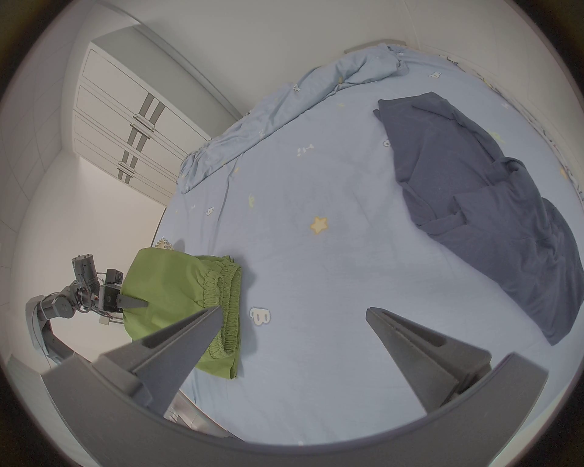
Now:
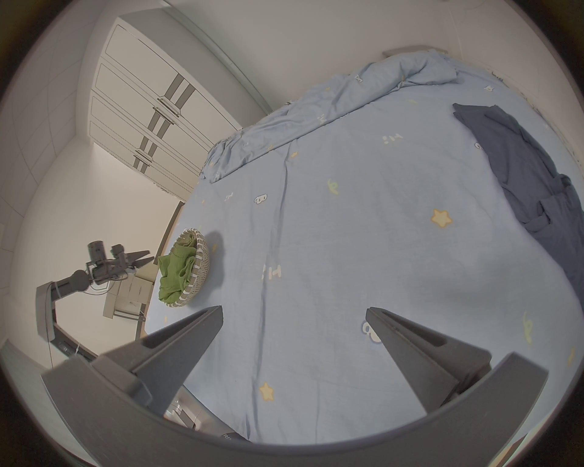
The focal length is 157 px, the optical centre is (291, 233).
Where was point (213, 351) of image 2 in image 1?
hidden
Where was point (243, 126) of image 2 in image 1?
[211, 137]
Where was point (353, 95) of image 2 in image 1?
[289, 107]
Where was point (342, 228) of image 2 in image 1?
[249, 236]
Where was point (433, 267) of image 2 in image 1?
[301, 269]
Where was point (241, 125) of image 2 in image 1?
[209, 136]
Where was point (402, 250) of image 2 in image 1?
[281, 254]
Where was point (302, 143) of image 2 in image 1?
[245, 157]
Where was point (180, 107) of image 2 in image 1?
[154, 123]
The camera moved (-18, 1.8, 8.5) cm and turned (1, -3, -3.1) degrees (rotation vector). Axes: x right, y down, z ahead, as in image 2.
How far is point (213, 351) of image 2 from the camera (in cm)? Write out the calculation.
In image 1: hidden, so can't triangulate
Depth by eye ≈ 31.6 cm
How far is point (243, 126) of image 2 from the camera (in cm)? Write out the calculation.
In image 1: (211, 137)
Lens distortion: too large to triangulate
Depth by eye ≈ 105.5 cm
